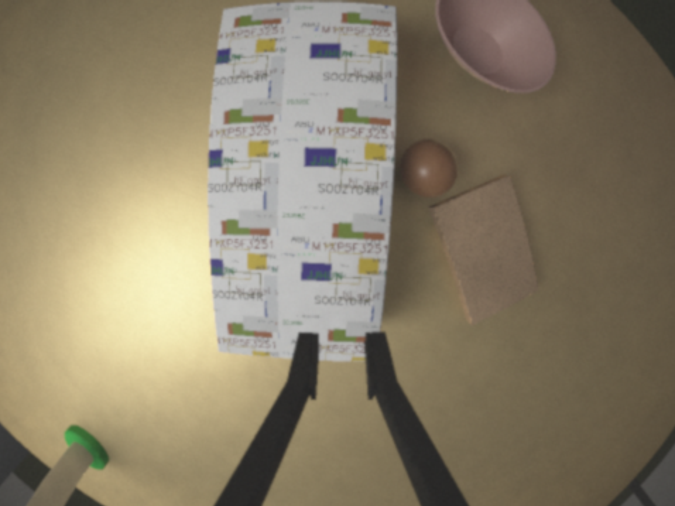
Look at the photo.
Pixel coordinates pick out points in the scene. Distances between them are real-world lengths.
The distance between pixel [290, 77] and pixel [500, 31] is 19.1 centimeters.
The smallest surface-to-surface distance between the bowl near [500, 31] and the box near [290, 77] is 2.9 centimeters.
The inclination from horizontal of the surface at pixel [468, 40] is 0°.
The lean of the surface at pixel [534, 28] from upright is 28°.
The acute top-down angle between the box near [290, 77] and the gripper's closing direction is 87°.
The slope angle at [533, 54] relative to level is 58°.
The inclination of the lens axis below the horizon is 78°.
